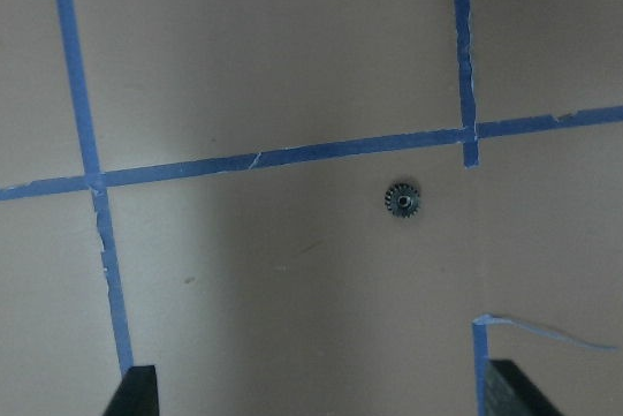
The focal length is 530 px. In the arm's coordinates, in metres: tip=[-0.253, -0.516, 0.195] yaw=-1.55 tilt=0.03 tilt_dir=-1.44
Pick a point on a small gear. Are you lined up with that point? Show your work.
Small gear: at (403, 197)
Where the gripper would land: (288, 237)
Error right in the image ~ 0.076 m
Error up in the image ~ 0.026 m
Image right, in the arm's axes = (cos(yaw), sin(yaw)) = (cos(-1.55), sin(-1.55)) = (0.021, -1.000)
Image up, in the arm's axes = (-sin(yaw), cos(yaw)) = (1.000, 0.021)
Move = error right * image right + error up * image up = 0.076 * (0.021, -1.000) + 0.026 * (1.000, 0.021) = (0.028, -0.075) m
Goal = tip + move = (-0.253, -0.516) + (0.028, -0.075) = (-0.225, -0.591) m
Distance to move = sqrt(0.028**2 + (-0.075)**2) = 0.080 m
Lined up (within 0.02 m)? 0.080 >= 0.02, so no
